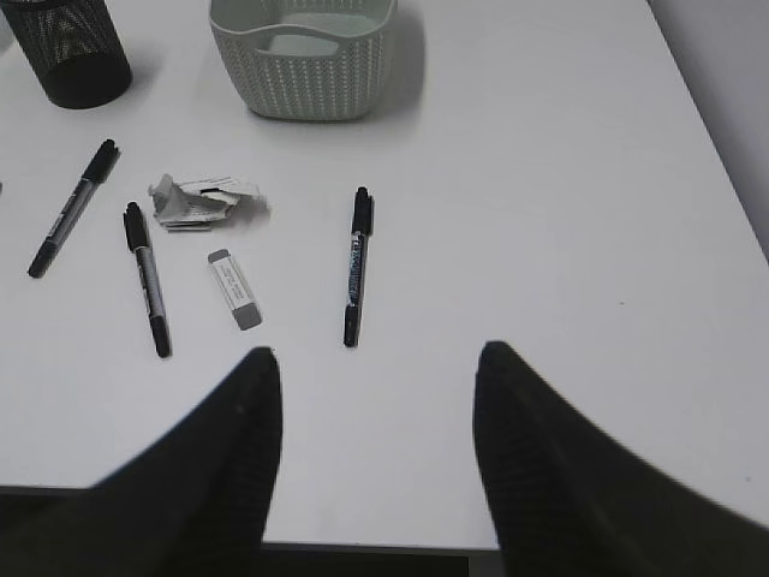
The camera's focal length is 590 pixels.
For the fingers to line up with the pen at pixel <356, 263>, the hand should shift 0.013 metres to the left.
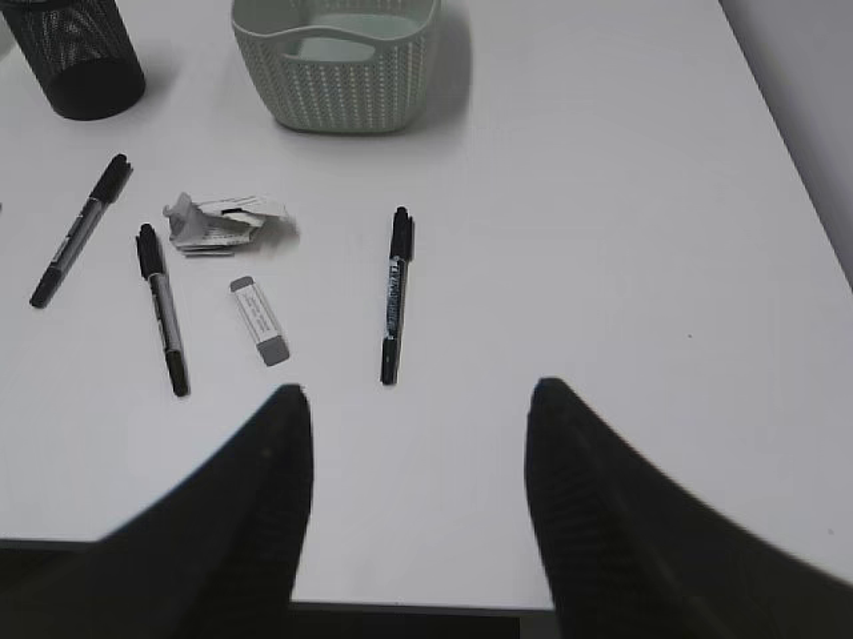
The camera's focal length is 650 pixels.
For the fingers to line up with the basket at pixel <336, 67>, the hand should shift 0.053 metres to the left.
